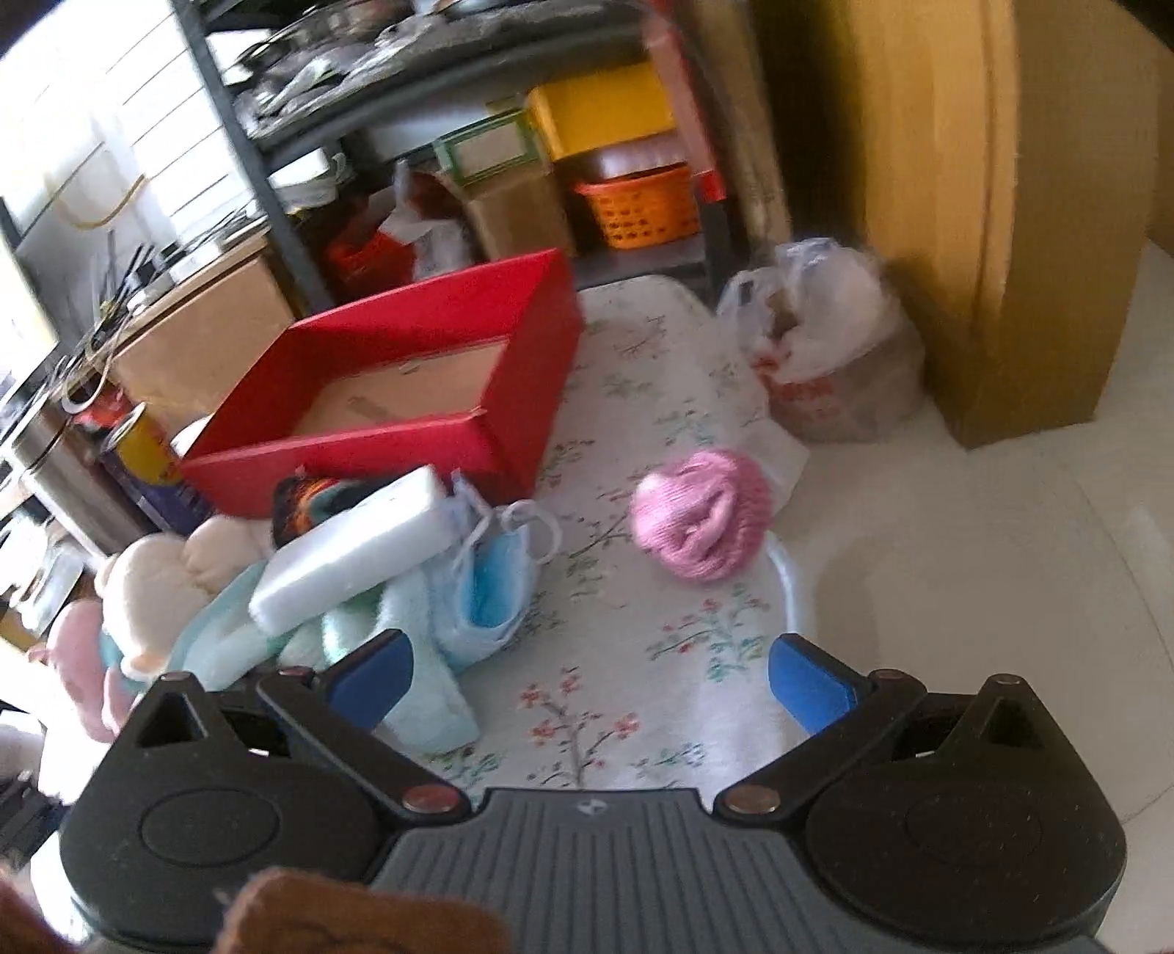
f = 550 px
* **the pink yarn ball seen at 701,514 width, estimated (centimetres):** 5.8
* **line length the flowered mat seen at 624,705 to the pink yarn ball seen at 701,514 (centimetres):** 8.4
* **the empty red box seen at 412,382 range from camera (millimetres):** 417
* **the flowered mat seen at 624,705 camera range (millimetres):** 216
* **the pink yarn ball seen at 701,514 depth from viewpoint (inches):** 8.3
